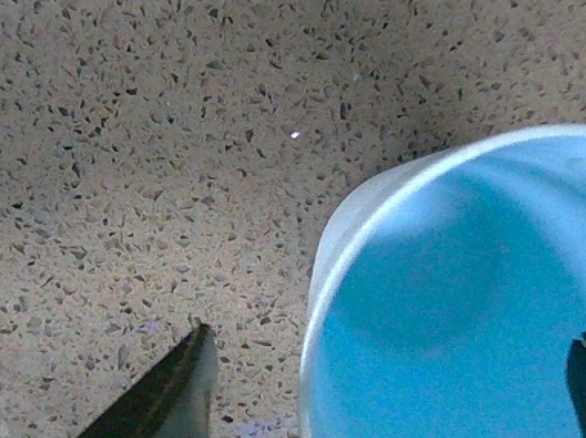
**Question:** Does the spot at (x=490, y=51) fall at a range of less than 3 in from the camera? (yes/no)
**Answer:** no

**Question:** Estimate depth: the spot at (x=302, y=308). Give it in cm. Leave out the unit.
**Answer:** 16.6

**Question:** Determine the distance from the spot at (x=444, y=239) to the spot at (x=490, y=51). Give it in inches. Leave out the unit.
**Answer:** 2.1

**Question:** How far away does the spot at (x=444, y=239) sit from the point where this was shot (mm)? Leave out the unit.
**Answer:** 164

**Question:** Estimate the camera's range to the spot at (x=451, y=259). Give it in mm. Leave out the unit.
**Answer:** 164

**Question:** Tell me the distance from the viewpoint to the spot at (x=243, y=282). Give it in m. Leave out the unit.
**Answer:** 0.165

